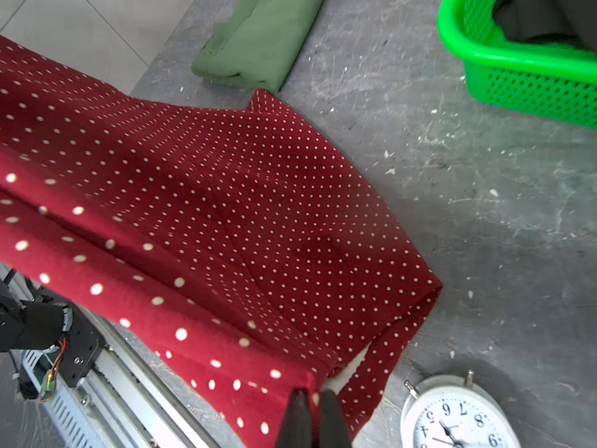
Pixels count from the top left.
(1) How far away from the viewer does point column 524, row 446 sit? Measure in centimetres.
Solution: 22.4
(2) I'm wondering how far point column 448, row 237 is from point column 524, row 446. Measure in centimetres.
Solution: 17.7
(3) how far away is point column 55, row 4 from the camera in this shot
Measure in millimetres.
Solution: 601
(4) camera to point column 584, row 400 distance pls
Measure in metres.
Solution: 0.219
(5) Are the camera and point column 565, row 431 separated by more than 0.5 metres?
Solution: no
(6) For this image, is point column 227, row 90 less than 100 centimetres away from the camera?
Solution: yes
